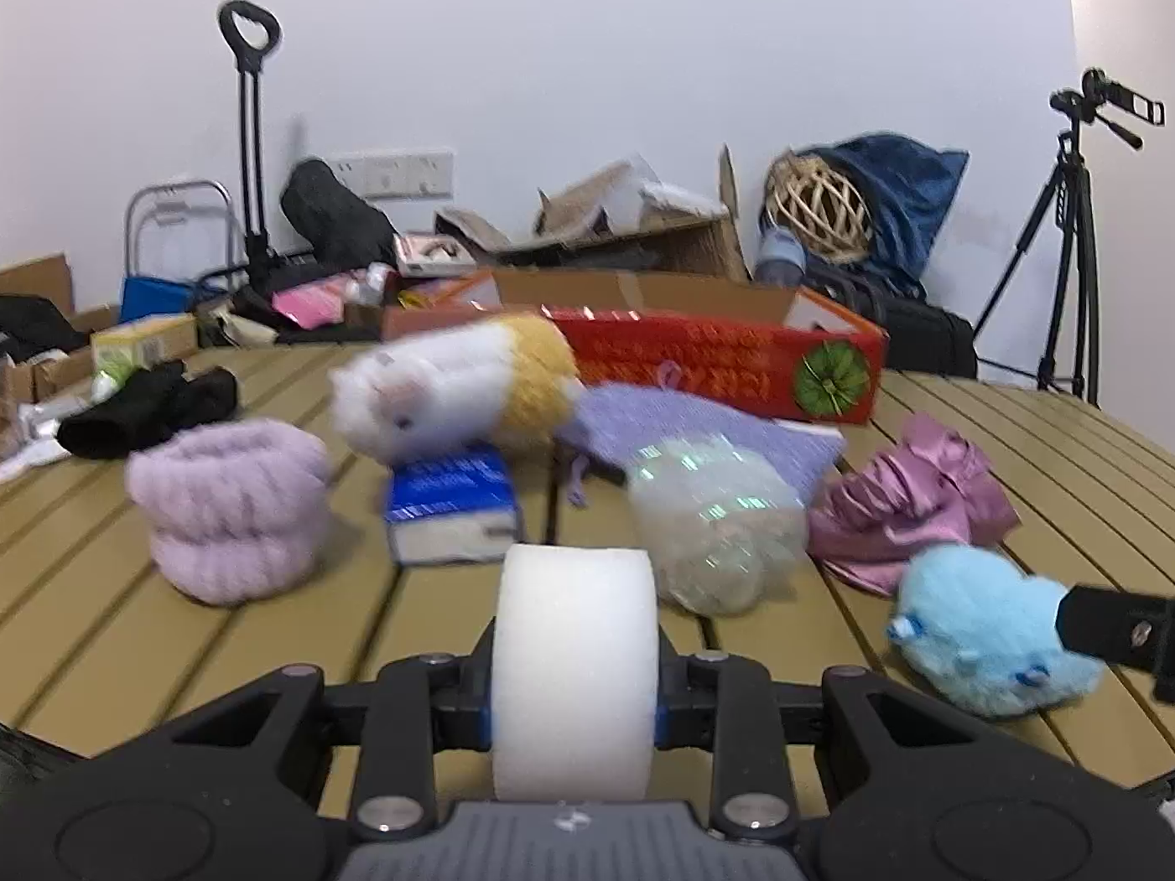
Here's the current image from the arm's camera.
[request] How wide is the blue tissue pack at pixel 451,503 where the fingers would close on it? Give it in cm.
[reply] My estimate is 5.4 centimetres.
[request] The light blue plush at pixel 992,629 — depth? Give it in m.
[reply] 0.163 metres.
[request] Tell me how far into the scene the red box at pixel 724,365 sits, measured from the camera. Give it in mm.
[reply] 420 millimetres, roughly.
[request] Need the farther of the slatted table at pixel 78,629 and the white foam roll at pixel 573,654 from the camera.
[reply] I'd go with the slatted table.
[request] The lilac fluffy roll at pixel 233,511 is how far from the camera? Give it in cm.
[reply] Depth: 20.6 centimetres.
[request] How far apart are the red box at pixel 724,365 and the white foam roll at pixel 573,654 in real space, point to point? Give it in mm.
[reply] About 349 millimetres apart.
